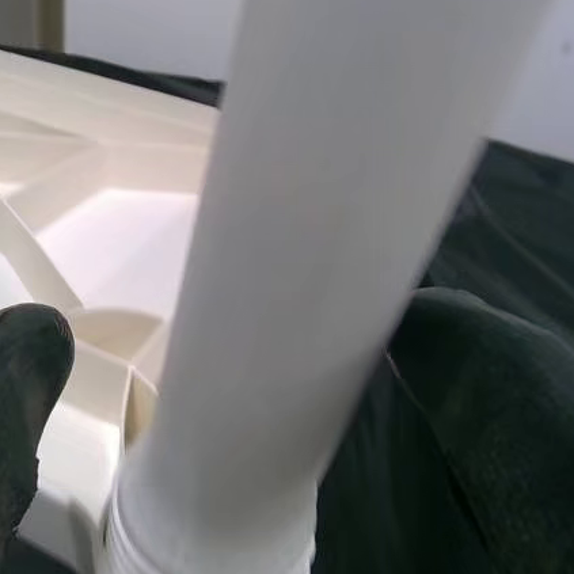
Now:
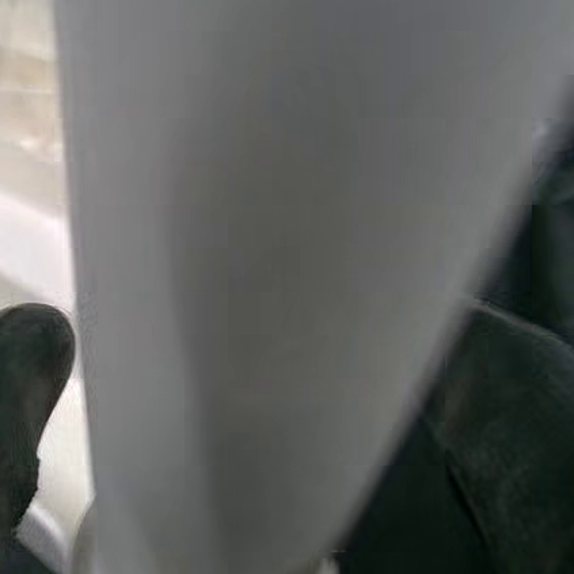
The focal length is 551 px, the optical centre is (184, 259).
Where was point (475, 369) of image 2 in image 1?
on the gripper
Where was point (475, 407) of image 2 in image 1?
on the gripper
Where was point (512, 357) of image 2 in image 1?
on the gripper
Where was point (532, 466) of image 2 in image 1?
on the gripper
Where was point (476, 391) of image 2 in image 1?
on the gripper
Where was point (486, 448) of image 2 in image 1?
on the gripper
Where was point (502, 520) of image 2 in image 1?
on the gripper
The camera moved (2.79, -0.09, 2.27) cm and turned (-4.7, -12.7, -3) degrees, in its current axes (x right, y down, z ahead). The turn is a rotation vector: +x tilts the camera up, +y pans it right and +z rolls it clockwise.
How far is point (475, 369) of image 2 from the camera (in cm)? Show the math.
In image 1: it moves with the camera, so can't triangulate
Estimated depth ≈ 7.0 cm
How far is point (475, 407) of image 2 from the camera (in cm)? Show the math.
In image 1: it moves with the camera, so can't triangulate
Estimated depth ≈ 6.9 cm
